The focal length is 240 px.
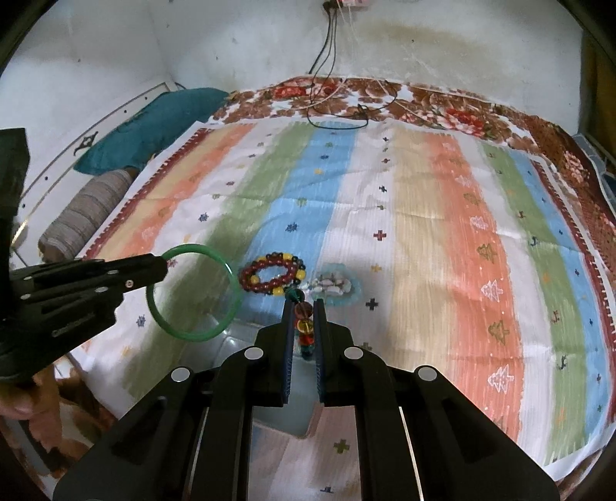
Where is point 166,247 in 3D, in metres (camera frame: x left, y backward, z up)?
(0.264, -0.390, 0.008)

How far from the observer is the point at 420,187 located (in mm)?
414

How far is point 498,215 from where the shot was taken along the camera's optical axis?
352mm

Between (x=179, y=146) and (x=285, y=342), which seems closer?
(x=285, y=342)

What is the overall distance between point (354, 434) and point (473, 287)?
250 mm

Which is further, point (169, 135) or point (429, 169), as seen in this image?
point (169, 135)

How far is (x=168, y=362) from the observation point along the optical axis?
0.813 feet

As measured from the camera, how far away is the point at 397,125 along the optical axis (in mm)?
596

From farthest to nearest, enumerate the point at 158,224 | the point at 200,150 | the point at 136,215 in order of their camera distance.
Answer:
the point at 200,150 → the point at 136,215 → the point at 158,224

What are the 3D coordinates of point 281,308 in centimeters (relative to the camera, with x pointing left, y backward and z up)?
(3.3, -29.8, -7.3)

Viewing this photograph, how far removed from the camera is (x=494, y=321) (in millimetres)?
237

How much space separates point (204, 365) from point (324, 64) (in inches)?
41.46

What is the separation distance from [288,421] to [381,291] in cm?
19.5

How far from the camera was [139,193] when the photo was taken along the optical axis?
0.553m

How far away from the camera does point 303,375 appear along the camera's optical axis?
0.772 ft

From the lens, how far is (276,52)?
73.7 cm

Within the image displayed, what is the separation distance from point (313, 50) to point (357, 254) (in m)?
0.901
